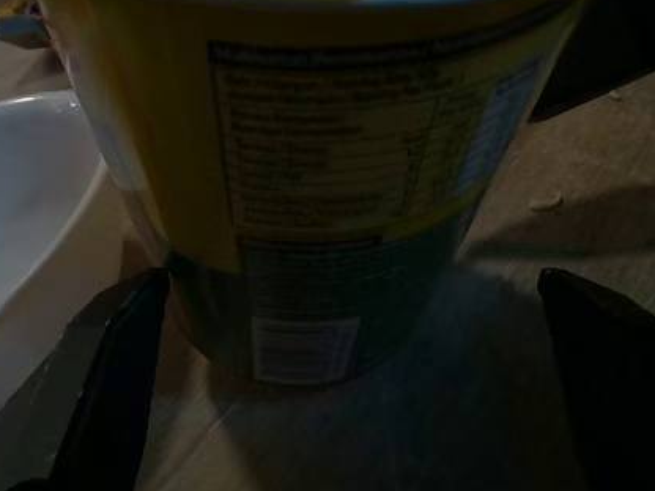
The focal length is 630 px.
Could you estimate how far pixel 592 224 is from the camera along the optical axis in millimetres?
167

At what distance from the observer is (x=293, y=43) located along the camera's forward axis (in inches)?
2.27

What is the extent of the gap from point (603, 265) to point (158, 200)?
0.113 meters

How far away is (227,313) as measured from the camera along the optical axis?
112 millimetres

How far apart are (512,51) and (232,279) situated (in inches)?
2.16

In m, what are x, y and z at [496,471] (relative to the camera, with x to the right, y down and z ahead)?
(0.033, 0.044, 0.124)

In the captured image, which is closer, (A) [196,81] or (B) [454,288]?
(A) [196,81]

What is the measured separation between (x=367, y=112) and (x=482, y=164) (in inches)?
1.09

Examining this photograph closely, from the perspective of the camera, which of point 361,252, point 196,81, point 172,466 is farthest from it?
point 172,466

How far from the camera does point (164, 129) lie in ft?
0.243

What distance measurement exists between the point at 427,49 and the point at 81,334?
5.5 centimetres

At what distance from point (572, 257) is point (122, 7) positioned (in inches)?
5.19

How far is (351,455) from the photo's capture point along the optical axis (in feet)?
0.447

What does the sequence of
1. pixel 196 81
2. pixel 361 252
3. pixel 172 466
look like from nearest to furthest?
1. pixel 196 81
2. pixel 361 252
3. pixel 172 466

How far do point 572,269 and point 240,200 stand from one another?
4.10 inches

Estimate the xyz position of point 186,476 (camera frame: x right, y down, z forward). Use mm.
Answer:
(-32, 53, 145)

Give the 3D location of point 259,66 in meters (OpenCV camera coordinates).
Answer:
(-0.007, -0.018, 0.062)

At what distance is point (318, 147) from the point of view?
72 millimetres

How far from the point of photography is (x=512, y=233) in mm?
172

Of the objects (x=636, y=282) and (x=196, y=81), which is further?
(x=636, y=282)

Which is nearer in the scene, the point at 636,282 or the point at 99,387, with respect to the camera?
the point at 99,387

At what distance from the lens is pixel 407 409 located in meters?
0.140

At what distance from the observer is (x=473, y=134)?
79 millimetres
